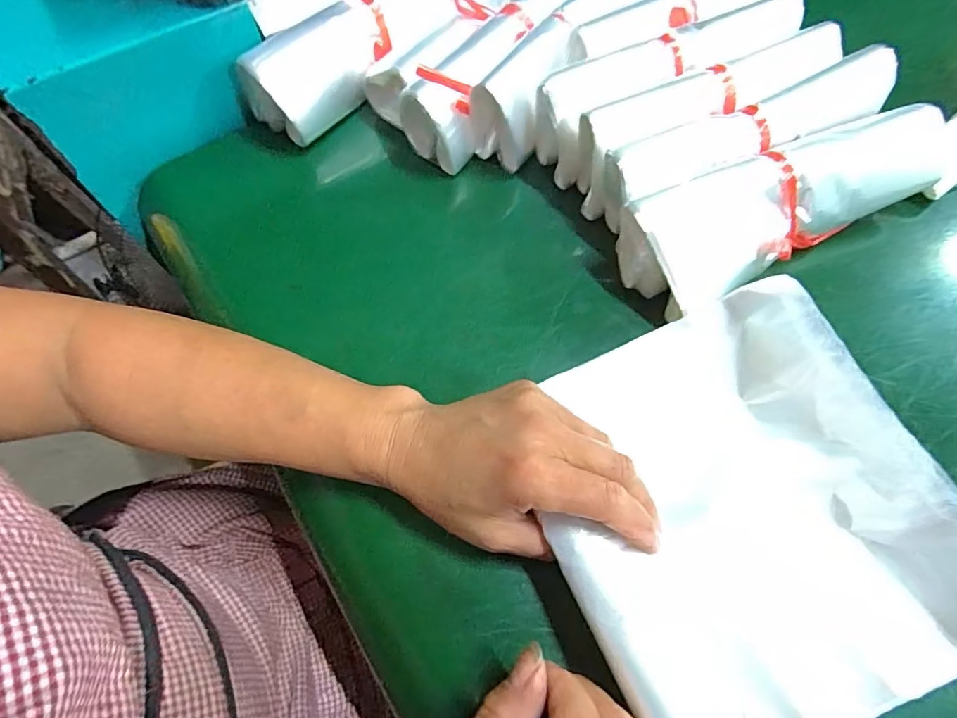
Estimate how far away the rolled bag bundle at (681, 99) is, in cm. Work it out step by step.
Endpoints: (556, 164), (841, 57)
True span ≈ 21.9 cm
Apparent span = sqrt((841 - 556)^2 + (164 - 57)^2) = 304 px
Focal length ≈ 510 px
Depth = focal length * true span / apparent span = 510 * 21.9 / 304 = 36.7 cm
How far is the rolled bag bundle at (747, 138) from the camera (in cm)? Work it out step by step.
Endpoints: (602, 198), (897, 61)
True span ≈ 22.5 cm
Apparent span = sqrt((897 - 602)^2 + (198 - 61)^2) = 325 px
Depth = focal length * true span / apparent span = 510 * 22.5 / 325 = 35.3 cm
